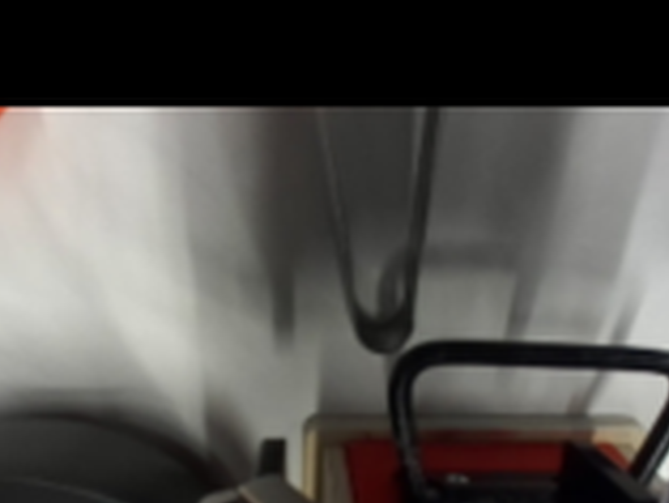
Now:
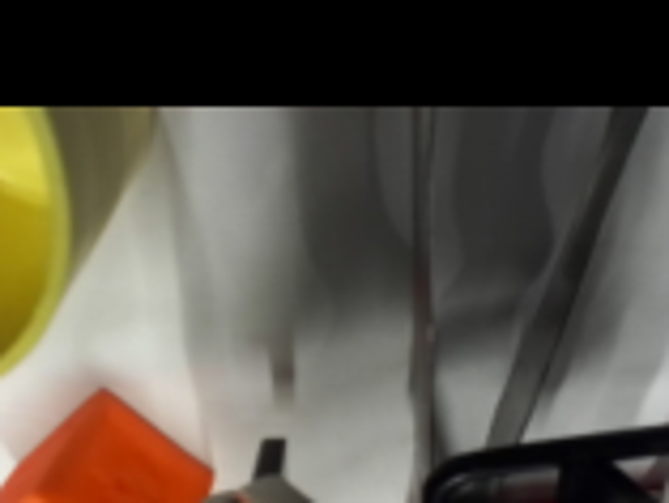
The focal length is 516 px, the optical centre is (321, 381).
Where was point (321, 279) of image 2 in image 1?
out of view
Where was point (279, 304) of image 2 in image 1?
out of view
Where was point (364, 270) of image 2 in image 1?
out of view
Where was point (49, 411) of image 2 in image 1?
out of view
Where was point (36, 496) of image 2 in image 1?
out of view
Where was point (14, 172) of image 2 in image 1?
out of view
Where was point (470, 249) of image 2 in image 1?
out of view
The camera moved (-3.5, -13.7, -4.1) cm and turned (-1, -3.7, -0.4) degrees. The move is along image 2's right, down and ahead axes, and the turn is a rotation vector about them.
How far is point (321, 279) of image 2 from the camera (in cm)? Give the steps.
Match in image 1: out of view, so can't triangulate
Estimated depth: about 16.2 cm
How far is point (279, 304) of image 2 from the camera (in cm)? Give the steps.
Match in image 1: out of view, so can't triangulate
Estimated depth: about 16.6 cm
